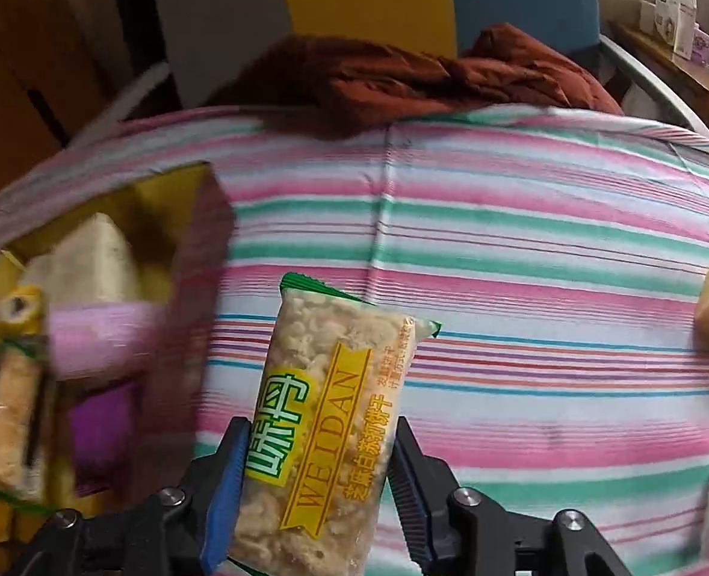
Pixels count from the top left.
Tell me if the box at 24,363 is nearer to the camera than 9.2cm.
No.
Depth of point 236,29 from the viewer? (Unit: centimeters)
About 74.0cm from the camera.
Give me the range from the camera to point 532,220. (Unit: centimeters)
Maybe 24.2cm.
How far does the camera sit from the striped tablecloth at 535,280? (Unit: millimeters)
That's 212mm.
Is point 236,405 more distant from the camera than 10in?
No.
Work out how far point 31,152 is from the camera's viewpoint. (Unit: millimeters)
796mm, roughly.
